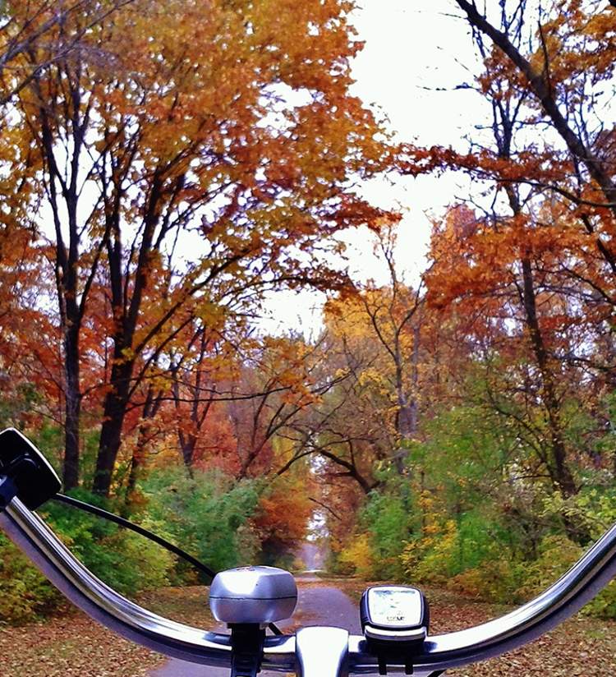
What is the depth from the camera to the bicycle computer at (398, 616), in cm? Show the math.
Edge pixels: (359, 613), (429, 613)
True size across the view ≈ 4.1 cm
Size in pixels = 429 − 359 = 70 px
Focal length ≈ 840 px
Distance = focal length × true size ÷ size in pixels = 840 × 4.1 ÷ 70 = 49.2 cm
